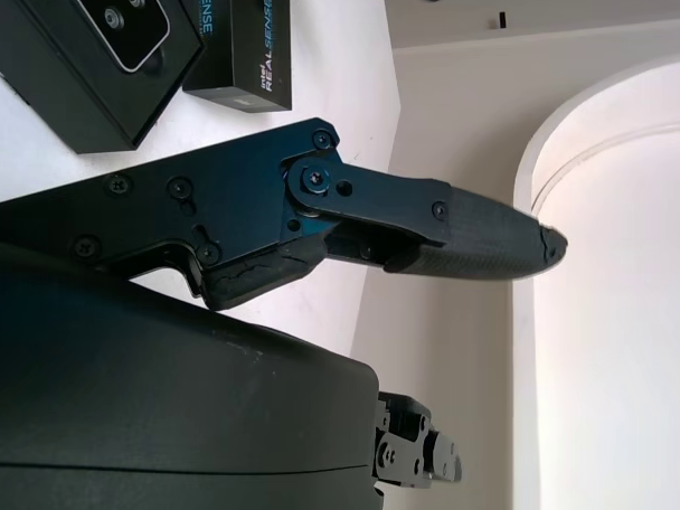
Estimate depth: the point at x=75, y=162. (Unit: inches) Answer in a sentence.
Looking through the camera, the point at x=75, y=162 is about 8.8 inches away.
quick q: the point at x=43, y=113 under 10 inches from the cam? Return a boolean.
True
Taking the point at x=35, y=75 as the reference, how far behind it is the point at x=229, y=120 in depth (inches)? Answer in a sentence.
Subtracting the depth of the point at x=35, y=75 from that of the point at x=229, y=120 gives 6.8 inches.
